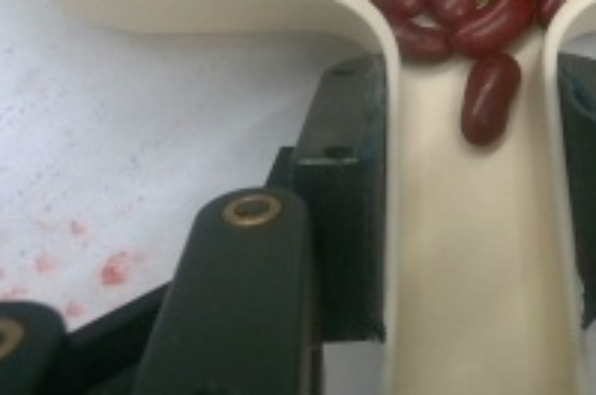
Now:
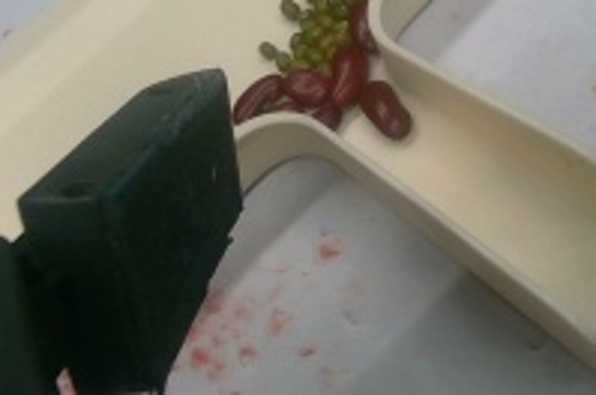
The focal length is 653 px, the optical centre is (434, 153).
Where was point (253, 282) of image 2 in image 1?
hidden
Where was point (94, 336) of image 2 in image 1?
on the gripper
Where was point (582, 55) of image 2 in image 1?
out of view
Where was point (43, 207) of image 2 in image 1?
on the gripper
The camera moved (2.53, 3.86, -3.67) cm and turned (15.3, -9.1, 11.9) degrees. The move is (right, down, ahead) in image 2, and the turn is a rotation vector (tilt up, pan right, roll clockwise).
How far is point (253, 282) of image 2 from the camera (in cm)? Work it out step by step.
Match in image 1: hidden, so can't triangulate
Depth by eye ≈ 14.0 cm
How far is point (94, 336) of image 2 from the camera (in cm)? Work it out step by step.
Match in image 1: it moves with the camera, so can't triangulate
Depth by eye ≈ 7.5 cm
